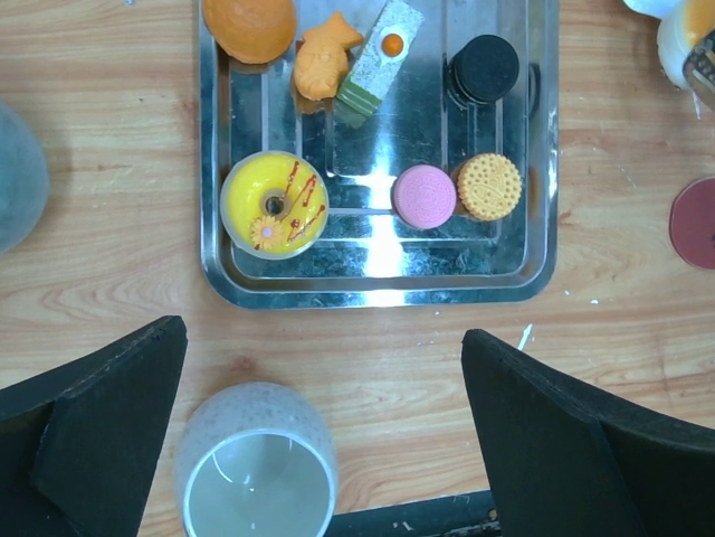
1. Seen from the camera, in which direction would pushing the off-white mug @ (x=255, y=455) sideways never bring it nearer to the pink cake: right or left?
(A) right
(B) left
(B) left
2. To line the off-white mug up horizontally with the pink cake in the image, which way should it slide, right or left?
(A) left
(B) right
(B) right
